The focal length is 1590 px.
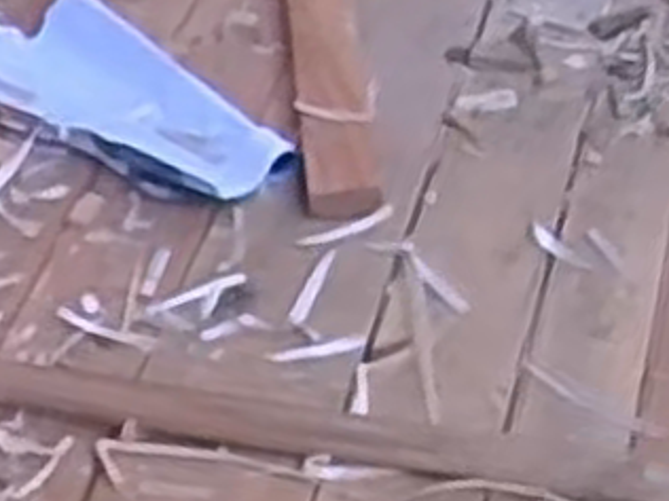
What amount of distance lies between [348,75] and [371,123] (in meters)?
0.054

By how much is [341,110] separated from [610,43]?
0.719 ft

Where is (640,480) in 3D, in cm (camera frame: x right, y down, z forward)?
(17.1, 13.0, 88.3)

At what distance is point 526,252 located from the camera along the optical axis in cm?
102.1

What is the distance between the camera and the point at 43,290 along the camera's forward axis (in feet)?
3.316

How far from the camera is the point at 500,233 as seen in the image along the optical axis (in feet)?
3.390

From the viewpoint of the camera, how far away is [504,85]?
1125 mm

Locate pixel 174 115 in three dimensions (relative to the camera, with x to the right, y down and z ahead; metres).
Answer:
(-0.107, -0.092, 1.100)

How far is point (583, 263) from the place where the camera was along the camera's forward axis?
101.2 cm

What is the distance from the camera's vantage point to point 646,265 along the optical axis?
1.008 meters

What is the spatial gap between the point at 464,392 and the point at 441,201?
16.5 centimetres

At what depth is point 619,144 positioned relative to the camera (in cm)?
108.4

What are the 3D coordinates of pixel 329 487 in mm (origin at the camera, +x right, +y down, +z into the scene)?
(-2, 132, 901)

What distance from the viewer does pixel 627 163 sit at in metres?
1.071

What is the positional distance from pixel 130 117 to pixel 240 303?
0.591 ft

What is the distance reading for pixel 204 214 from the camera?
1.053m
